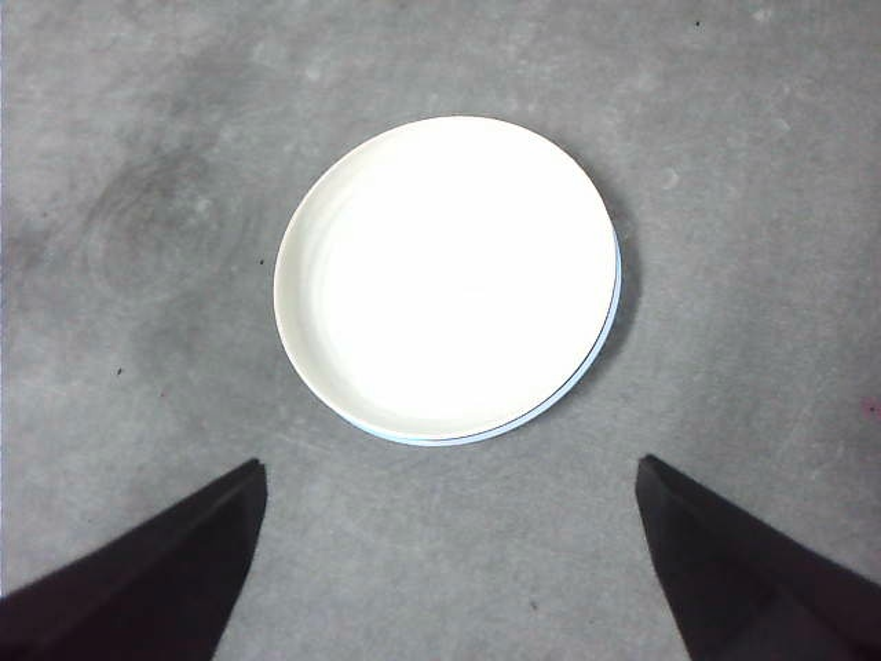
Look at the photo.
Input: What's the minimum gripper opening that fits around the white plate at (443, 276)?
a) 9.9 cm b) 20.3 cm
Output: b
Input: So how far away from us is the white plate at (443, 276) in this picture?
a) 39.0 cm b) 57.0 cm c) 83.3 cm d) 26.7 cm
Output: a
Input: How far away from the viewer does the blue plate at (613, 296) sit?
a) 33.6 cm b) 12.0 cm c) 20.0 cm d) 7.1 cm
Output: a
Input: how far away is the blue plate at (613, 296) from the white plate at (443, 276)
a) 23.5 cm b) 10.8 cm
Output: b
